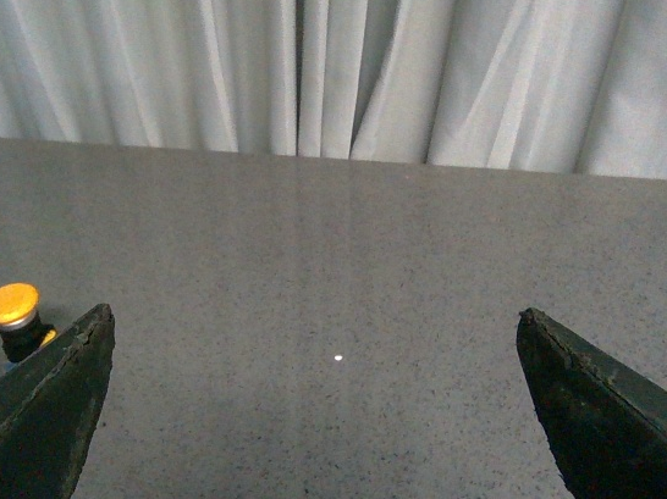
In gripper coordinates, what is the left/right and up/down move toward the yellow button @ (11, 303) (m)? Shift 0.195 metres to the left and 0.156 metres down.
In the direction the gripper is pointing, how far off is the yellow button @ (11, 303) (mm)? Close to 186 millimetres.
